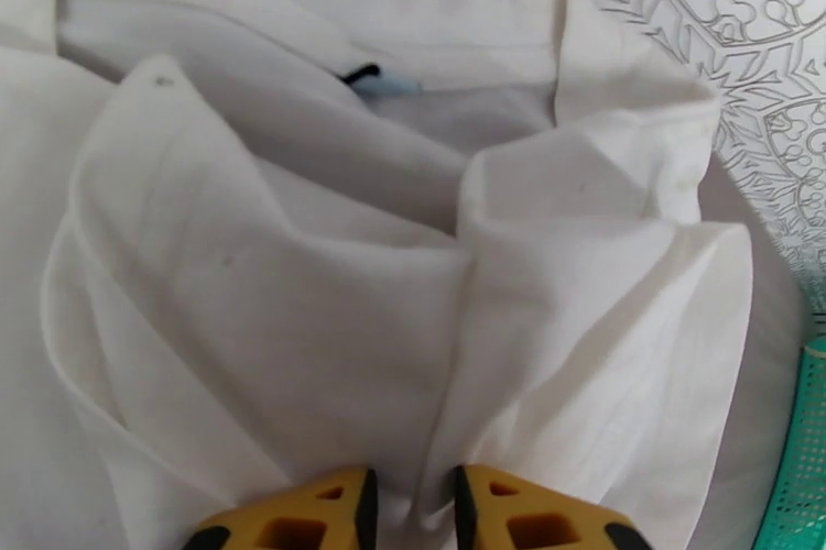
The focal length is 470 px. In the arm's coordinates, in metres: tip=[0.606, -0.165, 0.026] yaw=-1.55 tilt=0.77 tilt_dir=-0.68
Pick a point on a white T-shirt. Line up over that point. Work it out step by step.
White T-shirt: at (275, 305)
Where the gripper would land: (404, 492)
Offset right in the picture ≈ -0.026 m
Offset up in the picture ≈ 0.042 m
Picture right, in the arm's axes = (cos(yaw), sin(yaw)) = (cos(-1.55), sin(-1.55)) = (0.021, -1.000)
Picture up, in the arm's axes = (-sin(yaw), cos(yaw)) = (1.000, 0.021)
Move = offset right × picture right + offset up × picture up = -0.026 × (0.021, -1.000) + 0.042 × (1.000, 0.021) = (0.041, 0.027) m
Goal = tip + move = (0.606, -0.165) + (0.041, 0.027) = (0.647, -0.138) m
Distance to move = √(0.041² + 0.027²) = 0.049 m
Already lined up (within 0.02 m)? 0.049 ≥ 0.02, so no
